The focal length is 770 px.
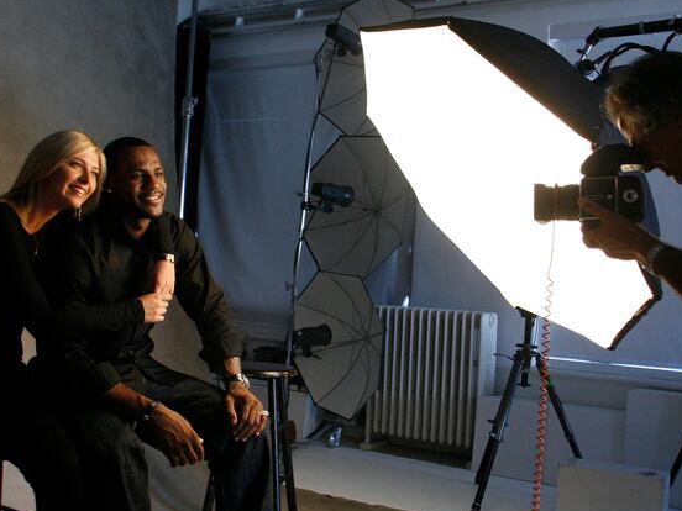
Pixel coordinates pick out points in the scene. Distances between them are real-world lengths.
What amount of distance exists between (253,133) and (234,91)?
332 millimetres

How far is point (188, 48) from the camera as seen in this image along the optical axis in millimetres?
4660

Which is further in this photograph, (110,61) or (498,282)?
(110,61)

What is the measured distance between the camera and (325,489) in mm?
3274

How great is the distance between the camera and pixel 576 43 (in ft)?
12.5

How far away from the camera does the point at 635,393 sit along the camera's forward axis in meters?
3.33

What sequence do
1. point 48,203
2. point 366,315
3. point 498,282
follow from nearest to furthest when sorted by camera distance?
point 498,282
point 48,203
point 366,315

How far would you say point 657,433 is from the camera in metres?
3.27

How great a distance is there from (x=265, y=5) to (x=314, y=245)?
65.5 inches

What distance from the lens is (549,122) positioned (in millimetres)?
1162

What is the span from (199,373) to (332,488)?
749 millimetres

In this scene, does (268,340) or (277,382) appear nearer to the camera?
(277,382)

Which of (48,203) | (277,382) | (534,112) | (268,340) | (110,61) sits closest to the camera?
(534,112)

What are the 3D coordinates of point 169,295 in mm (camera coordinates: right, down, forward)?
(-462, 109, 2120)

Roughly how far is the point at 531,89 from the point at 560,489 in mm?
2305

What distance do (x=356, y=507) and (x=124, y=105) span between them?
1882mm

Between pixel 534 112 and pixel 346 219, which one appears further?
pixel 346 219

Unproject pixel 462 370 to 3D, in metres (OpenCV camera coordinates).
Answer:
(0.61, 0.58, 3.82)

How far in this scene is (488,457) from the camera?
295 centimetres

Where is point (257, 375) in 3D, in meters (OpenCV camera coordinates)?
(-0.25, 0.37, 2.38)

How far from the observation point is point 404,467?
12.3 feet

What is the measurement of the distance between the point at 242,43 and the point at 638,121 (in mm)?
4060

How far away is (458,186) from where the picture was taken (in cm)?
139
